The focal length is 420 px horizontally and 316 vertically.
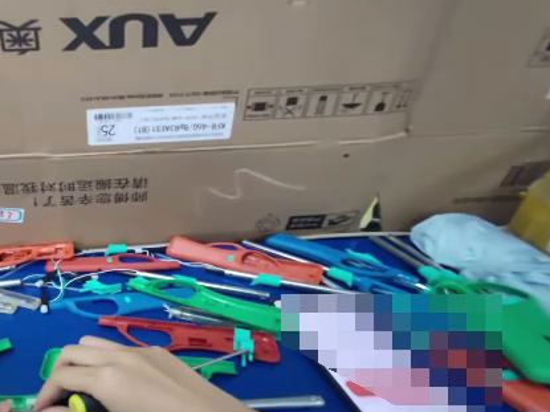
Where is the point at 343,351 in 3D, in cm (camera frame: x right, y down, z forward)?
(5.7, 18.9, 49.6)

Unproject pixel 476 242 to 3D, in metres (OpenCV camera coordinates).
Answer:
(0.188, 0.048, 0.587)

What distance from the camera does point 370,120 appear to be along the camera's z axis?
51.4cm

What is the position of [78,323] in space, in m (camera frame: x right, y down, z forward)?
(-0.171, 0.147, 0.365)

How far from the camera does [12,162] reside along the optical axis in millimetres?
369

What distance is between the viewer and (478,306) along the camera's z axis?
0.444 metres

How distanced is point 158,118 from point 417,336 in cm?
34.3

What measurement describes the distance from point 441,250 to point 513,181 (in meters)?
0.184

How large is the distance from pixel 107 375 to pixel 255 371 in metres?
0.155

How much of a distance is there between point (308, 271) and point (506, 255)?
0.607 feet

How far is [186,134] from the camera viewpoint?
43.1 centimetres

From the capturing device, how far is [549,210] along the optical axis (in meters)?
0.606

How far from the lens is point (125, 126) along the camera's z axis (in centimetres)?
39.6

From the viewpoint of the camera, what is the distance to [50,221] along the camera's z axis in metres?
0.438

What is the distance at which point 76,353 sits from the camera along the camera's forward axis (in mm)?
266

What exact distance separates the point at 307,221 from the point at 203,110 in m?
0.250

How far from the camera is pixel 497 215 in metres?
0.730
